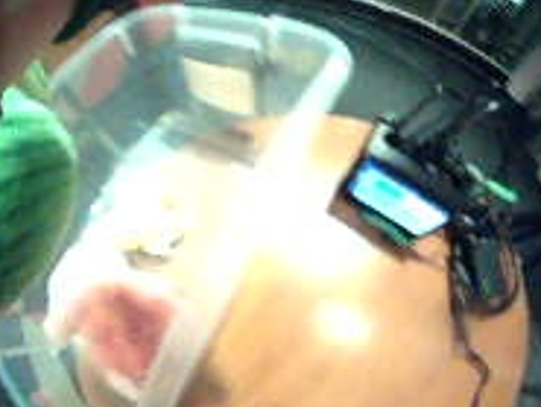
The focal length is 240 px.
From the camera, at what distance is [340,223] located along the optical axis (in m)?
0.302

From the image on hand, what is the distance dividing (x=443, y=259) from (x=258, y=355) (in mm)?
283

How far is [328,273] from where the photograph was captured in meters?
0.278

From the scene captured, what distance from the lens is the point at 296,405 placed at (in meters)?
0.214

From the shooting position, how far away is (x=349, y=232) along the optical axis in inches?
11.76

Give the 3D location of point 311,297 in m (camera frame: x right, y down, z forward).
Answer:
(0.047, 0.111, 0.267)

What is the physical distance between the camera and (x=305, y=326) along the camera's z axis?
0.254 m

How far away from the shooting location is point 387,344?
0.241m

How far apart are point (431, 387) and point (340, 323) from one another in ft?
0.581

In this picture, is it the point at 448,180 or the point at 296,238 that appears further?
the point at 296,238

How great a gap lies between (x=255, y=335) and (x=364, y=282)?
0.479 ft

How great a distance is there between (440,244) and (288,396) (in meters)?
0.292

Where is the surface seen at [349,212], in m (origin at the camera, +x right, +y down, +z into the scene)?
(0.105, 0.012, 0.309)

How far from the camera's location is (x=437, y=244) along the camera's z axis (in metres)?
0.289

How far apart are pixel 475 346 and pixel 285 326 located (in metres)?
0.293

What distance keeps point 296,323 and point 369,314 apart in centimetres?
9.1

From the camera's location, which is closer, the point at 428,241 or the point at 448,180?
the point at 448,180

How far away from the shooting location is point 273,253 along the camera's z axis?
0.288 metres

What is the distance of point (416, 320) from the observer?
250mm

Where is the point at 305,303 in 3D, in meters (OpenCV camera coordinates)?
(0.040, 0.117, 0.265)
